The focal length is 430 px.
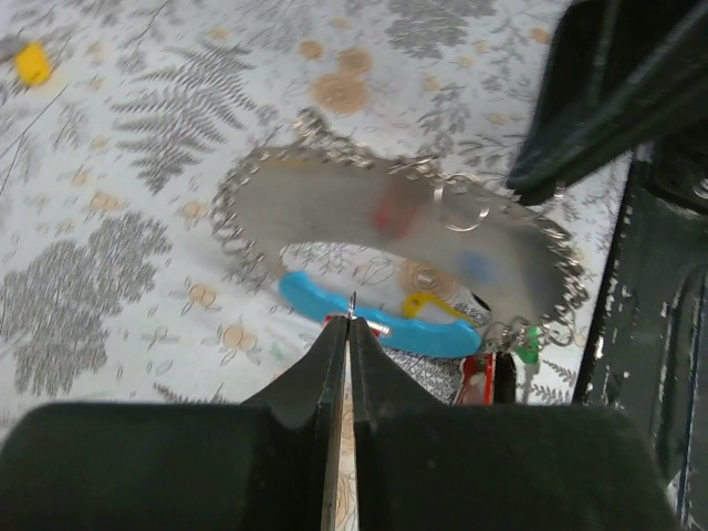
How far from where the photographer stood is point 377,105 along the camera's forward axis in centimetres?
34.3

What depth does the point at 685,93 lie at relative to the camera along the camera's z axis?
0.440ft

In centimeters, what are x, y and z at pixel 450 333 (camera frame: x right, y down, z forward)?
(4.9, 3.3, 22.5)

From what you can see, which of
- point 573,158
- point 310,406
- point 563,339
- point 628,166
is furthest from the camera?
point 628,166

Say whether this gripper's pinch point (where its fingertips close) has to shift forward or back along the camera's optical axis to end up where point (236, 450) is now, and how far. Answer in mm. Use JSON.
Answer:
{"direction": "back", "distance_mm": 117}

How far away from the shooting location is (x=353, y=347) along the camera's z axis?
113 mm

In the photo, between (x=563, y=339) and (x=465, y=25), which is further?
(x=465, y=25)

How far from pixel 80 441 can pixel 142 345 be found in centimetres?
23.5

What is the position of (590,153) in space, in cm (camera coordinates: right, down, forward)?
(8.0, -4.1, 14.7)

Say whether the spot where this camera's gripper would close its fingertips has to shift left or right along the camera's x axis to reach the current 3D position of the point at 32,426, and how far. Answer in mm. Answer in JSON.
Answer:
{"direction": "left", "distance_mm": 21}

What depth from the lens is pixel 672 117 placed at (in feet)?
0.455

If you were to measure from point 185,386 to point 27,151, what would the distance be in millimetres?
204

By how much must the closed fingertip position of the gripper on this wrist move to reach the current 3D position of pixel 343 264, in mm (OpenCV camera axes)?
(-5, -23, 128)

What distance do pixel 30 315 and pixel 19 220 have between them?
6.8 centimetres

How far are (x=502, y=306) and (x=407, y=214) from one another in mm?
64

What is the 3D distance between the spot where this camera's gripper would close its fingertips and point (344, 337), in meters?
0.027

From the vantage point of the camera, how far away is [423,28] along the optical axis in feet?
1.285

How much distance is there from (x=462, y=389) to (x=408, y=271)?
8.1 cm

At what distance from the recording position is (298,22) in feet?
1.237

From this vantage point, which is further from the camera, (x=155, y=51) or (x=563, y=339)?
(x=155, y=51)

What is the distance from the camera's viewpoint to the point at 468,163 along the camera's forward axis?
326mm

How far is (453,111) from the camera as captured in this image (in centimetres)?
34.9

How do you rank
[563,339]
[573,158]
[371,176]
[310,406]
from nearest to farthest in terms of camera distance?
[310,406], [573,158], [371,176], [563,339]

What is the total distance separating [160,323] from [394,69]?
27.4cm

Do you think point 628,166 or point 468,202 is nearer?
point 468,202

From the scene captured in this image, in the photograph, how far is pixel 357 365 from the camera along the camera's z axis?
0.325ft

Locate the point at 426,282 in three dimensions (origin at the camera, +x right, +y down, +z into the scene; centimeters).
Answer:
(4.5, 0.7, 27.8)
